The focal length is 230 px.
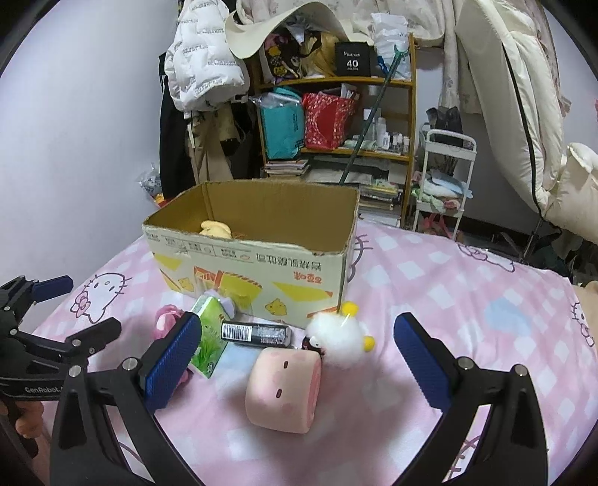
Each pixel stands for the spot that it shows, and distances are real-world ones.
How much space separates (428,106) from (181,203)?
115.4 cm

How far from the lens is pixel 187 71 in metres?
0.577

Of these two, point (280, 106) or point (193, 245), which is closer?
point (193, 245)

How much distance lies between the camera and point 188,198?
0.316m

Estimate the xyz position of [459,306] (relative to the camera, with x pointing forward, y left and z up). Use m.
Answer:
(0.243, -0.214, -0.077)

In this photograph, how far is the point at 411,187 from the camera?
0.873 m

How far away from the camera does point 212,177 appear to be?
108.1 cm

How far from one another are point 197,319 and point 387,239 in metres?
0.345

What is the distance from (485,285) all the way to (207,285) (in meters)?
0.397

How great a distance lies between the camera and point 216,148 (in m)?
1.000

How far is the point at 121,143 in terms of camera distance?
2.745 feet

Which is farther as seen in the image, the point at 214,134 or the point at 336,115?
the point at 214,134

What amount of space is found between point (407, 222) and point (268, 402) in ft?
3.411

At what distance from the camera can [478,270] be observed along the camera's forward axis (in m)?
0.299

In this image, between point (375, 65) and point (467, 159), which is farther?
point (375, 65)

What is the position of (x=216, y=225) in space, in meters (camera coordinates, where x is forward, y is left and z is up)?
(0.337, 0.124, 0.035)

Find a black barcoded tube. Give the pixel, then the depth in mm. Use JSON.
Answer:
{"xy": [256, 331], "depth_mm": 204}

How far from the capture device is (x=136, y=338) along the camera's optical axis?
23.3cm
